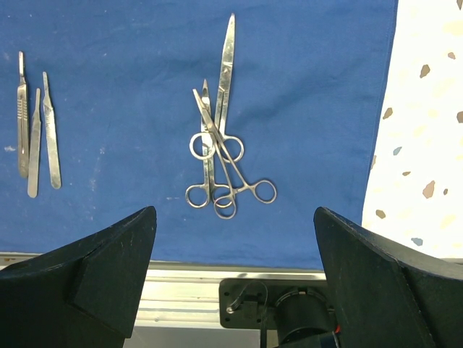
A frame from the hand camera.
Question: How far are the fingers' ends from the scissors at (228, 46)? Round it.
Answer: Approximately 18 centimeters.

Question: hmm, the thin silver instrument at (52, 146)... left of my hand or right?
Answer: It's left for the thin silver instrument at (52, 146).

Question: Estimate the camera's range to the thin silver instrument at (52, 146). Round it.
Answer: The depth is 30 centimeters.

